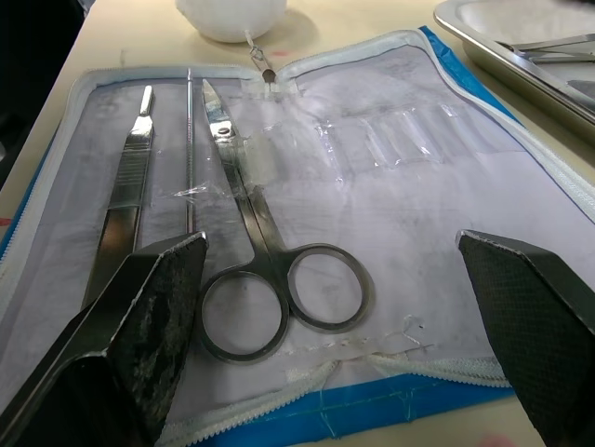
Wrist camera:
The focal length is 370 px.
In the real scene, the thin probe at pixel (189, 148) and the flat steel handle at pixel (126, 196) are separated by 1.2 inches, point to point.
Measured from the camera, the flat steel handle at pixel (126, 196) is 4.6 inches away.
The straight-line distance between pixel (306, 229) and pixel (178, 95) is 3.7 inches.
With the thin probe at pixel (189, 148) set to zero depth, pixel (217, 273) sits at -1.3 inches.
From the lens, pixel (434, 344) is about 3.5 inches away.
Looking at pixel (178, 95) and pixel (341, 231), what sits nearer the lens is pixel (341, 231).
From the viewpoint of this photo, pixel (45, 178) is 4.7 inches away.
